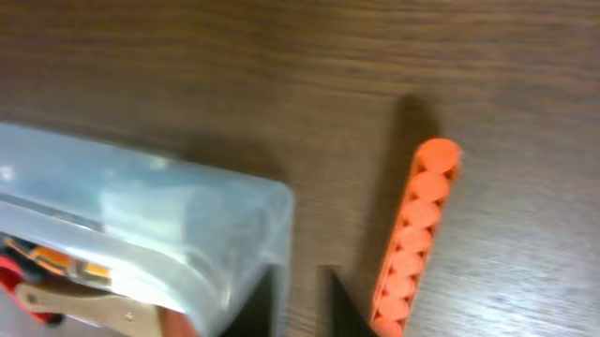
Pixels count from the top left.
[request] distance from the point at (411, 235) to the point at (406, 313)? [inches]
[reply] ~1.6 inches.
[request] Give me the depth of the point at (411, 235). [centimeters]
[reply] ~13.1 centimeters.
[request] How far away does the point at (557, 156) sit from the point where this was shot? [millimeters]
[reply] ~126 millimeters.
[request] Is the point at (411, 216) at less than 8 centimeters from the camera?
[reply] No.
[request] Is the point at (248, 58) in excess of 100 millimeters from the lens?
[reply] Yes.
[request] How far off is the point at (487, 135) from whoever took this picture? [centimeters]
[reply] ~13.1 centimeters.
